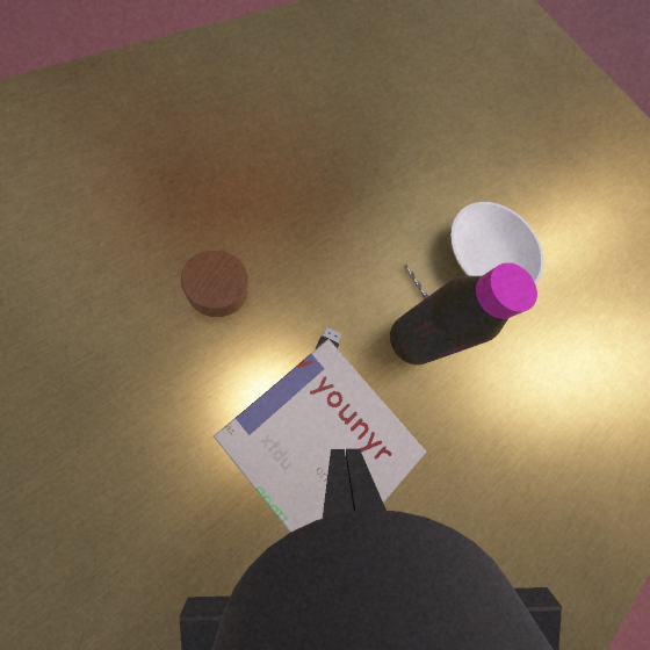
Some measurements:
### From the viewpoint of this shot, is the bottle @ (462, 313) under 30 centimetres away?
Yep.

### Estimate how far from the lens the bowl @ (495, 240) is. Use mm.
348 millimetres.

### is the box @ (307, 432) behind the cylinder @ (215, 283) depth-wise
Nope.

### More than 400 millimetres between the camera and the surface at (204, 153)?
Nope.

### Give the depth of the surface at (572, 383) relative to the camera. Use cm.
32.2 centimetres.

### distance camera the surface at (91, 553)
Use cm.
20.9 centimetres.

